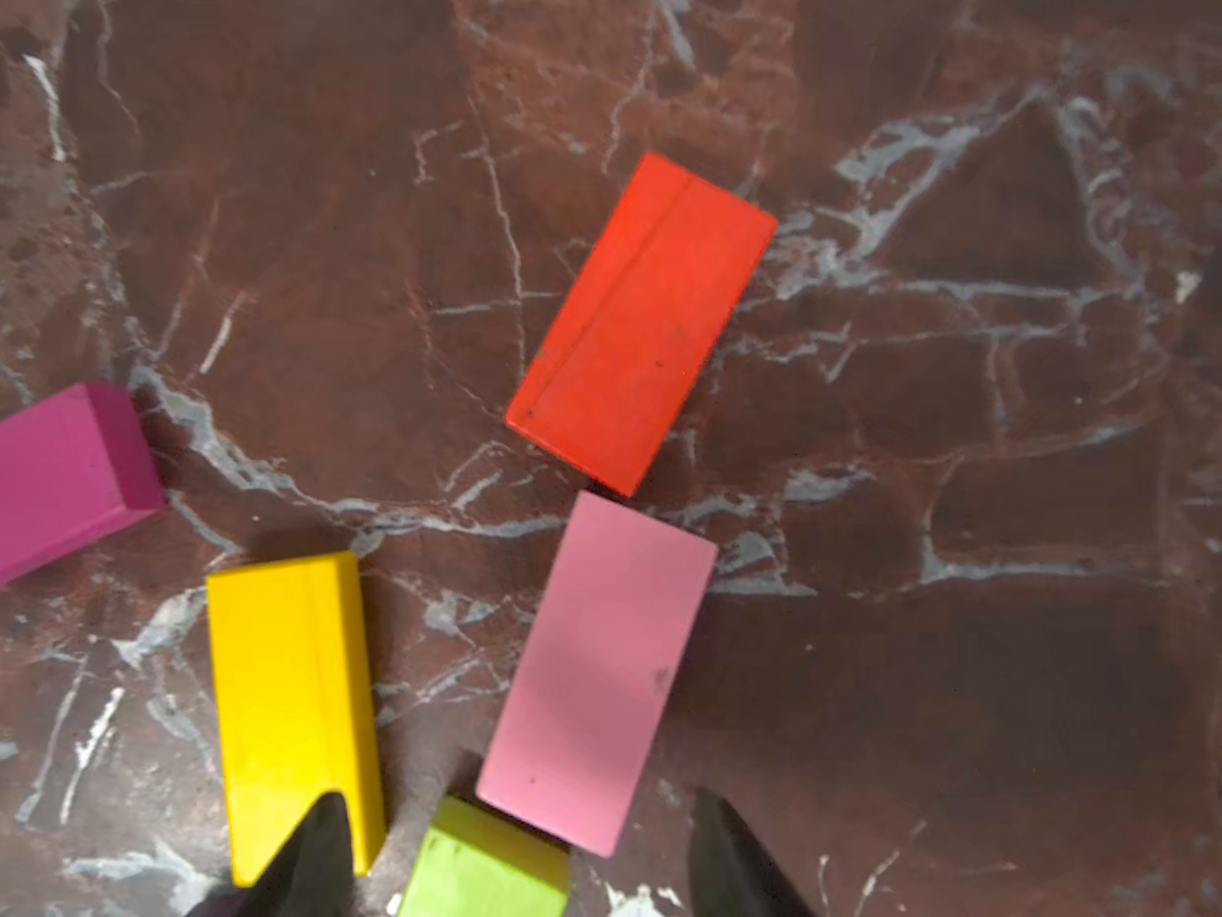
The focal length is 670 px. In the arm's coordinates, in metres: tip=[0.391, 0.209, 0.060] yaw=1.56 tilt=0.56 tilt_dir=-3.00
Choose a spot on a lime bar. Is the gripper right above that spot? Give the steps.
Lime bar: at (471, 912)
Where the gripper would land: (535, 734)
Gap right in the image: about -0.013 m
Gap up in the image: about -0.032 m
Image right, in the arm's axes = (cos(yaw), sin(yaw)) = (cos(1.56), sin(1.56)) = (0.011, 1.000)
Image up, in the arm's axes = (-sin(yaw), cos(yaw)) = (-1.000, 0.011)
Move = gap right * image right + gap up * image up = -0.013 * (0.011, 1.000) + (-0.032) * (-1.000, 0.011) = (0.032, -0.013) m
Goal = tip + move = (0.391, 0.209) + (0.032, -0.013) = (0.423, 0.196) m
Length of the move = sqrt(0.032^2 + (-0.013)^2) = 0.035 m
Lined up (within 0.02 m)? 0.035 >= 0.02, so no
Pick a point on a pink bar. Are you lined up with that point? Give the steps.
Pink bar: at (600, 664)
Where the gripper would land: (535, 734)
Gap right in the image: about 0.013 m
Gap up in the image: about 0.013 m
Image right, in the arm's axes = (cos(yaw), sin(yaw)) = (cos(1.56), sin(1.56)) = (0.011, 1.000)
Image up, in the arm's axes = (-sin(yaw), cos(yaw)) = (-1.000, 0.011)
Move = gap right * image right + gap up * image up = 0.013 * (0.011, 1.000) + 0.013 * (-1.000, 0.011) = (-0.013, 0.013) m
Goal = tip + move = (0.391, 0.209) + (-0.013, 0.013) = (0.378, 0.222) m
Length of the move = sqrt((-0.013)^2 + 0.013^2) = 0.018 m
Lined up (within 0.02 m)? 0.018 < 0.02, so yes
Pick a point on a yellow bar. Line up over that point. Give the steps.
Yellow bar: at (296, 706)
Where the gripper would land: (535, 734)
Gap right in the image: about -0.049 m
Gap up in the image: about 0.003 m
Image right, in the arm's axes = (cos(yaw), sin(yaw)) = (cos(1.56), sin(1.56)) = (0.011, 1.000)
Image up, in the arm's axes = (-sin(yaw), cos(yaw)) = (-1.000, 0.011)
Move = gap right * image right + gap up * image up = -0.049 * (0.011, 1.000) + 0.003 * (-1.000, 0.011) = (-0.004, -0.049) m
Goal = tip + move = (0.391, 0.209) + (-0.004, -0.049) = (0.387, 0.160) m
Length of the move = sqrt((-0.004)^2 + (-0.049)^2) = 0.049 m
Lined up to begin with (within 0.02 m)? 0.049 >= 0.02, so no
